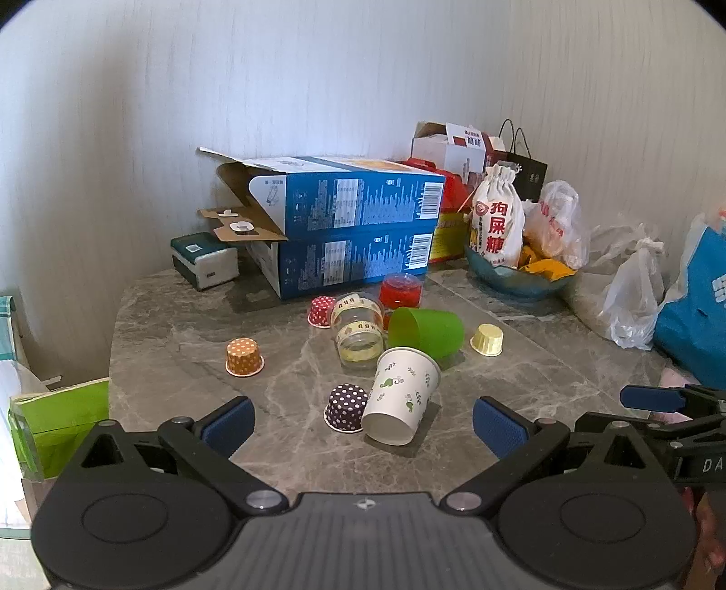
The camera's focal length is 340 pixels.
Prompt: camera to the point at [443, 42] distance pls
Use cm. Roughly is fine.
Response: 70 cm.

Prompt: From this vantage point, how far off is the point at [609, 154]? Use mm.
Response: 695 mm.

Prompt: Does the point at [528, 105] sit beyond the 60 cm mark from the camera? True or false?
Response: True.

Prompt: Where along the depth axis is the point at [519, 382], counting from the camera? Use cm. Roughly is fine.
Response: 43 cm.

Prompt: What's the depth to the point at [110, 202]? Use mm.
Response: 506 mm.

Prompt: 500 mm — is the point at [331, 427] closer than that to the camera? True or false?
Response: True.

